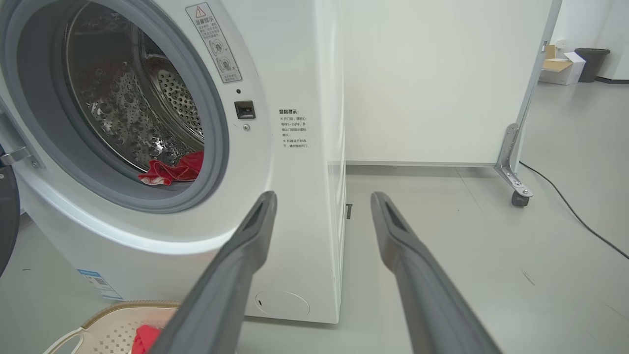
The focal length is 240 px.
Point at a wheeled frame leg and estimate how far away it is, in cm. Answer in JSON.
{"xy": [521, 195], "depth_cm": 74.3}
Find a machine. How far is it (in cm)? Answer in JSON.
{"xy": [145, 81], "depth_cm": 60.7}
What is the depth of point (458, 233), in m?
0.691
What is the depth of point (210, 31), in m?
0.236
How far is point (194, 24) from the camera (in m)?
0.235
